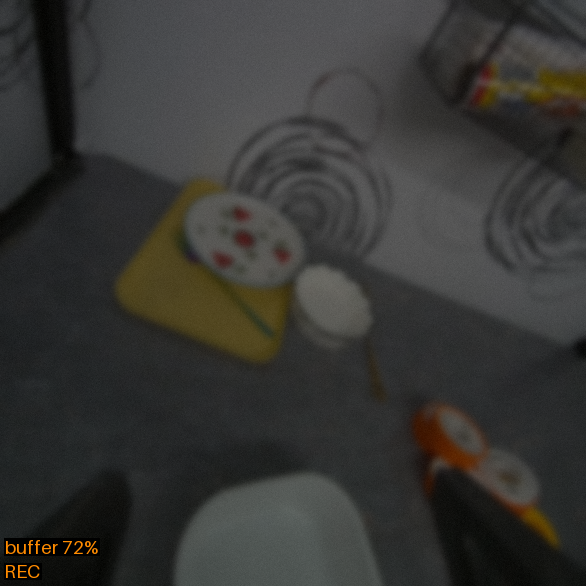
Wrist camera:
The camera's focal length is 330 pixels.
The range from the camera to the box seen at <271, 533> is 0.322 metres.
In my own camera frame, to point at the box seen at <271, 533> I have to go down.
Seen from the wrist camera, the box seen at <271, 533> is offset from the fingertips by 0.008 metres to the left.
